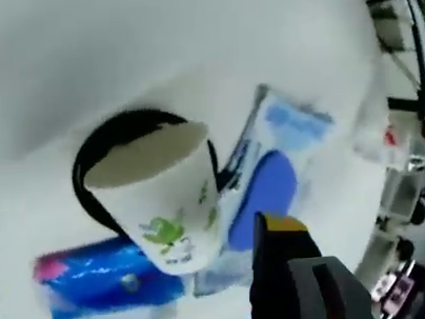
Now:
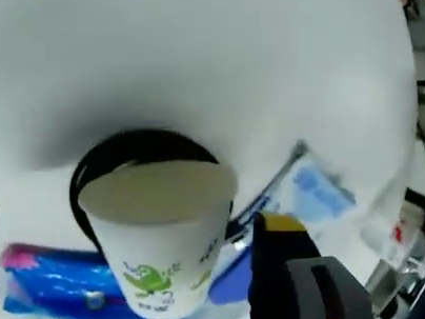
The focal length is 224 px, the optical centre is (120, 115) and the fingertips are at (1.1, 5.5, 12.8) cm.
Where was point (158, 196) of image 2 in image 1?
[148, 159]
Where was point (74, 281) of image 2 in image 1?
[105, 271]
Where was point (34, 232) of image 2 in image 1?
[56, 239]
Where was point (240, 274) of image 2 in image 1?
[248, 218]
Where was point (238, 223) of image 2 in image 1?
[228, 171]
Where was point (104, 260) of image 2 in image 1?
[126, 238]
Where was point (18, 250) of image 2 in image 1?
[47, 260]
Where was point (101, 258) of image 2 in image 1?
[123, 238]
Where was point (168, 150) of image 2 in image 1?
[146, 125]
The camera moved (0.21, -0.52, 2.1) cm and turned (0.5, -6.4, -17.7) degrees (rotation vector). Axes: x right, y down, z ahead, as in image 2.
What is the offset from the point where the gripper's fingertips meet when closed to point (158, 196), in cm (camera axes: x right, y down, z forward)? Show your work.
In image 1: (148, 159)
Lens distortion: too large to triangulate
Depth by eye ≈ 8.7 cm
Right of the camera ≈ 1.6 cm
Down from the camera ≈ 3.4 cm
From the fingertips = (right, down, depth) − fingertips = (1.6, 3.4, 8.7) − (1.1, 5.5, 12.8) = (0.5, -2.1, -4.1) cm
If I closed now, would that point be between the fingertips? no
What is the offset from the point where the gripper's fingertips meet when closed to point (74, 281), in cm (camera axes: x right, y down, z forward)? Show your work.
In image 1: (105, 271)
Lens distortion: too large to triangulate
Depth by eye ≈ 14.5 cm
Right of the camera ≈ -3.9 cm
Down from the camera ≈ 13.8 cm
From the fingertips = (right, down, depth) − fingertips = (-3.9, 13.8, 14.5) − (1.1, 5.5, 12.8) = (-5.0, 8.3, 1.7) cm
If I closed now, would that point be between the fingertips? no
